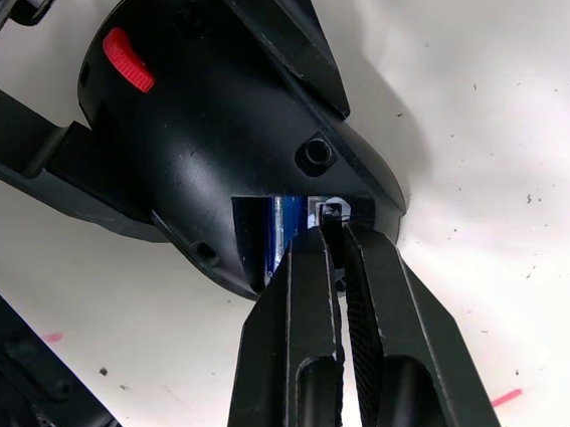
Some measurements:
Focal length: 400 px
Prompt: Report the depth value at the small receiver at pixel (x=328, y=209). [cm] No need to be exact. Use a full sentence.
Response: The estimated depth of the small receiver at pixel (x=328, y=209) from the camera is 10 centimetres.

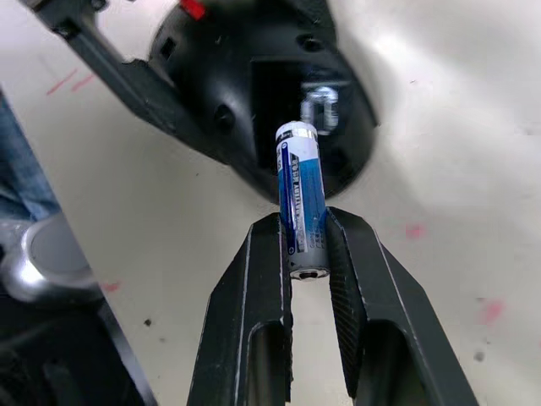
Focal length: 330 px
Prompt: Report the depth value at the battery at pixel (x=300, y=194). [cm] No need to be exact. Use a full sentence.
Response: The estimated depth of the battery at pixel (x=300, y=194) from the camera is 10 centimetres.

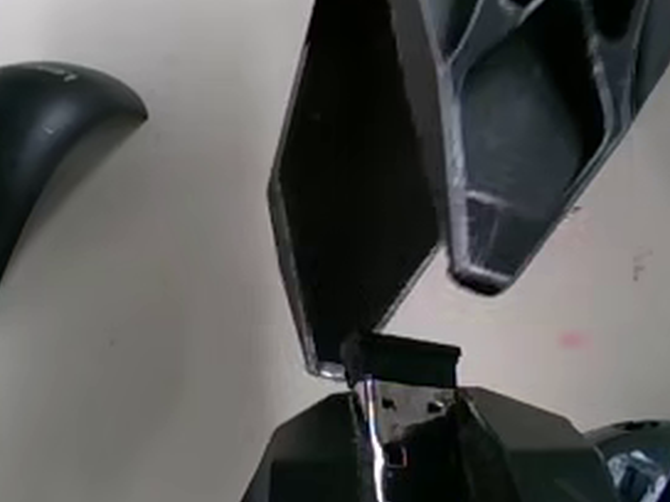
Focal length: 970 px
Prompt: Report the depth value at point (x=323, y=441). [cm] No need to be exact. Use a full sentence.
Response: The estimated depth of point (x=323, y=441) from the camera is 9 centimetres.

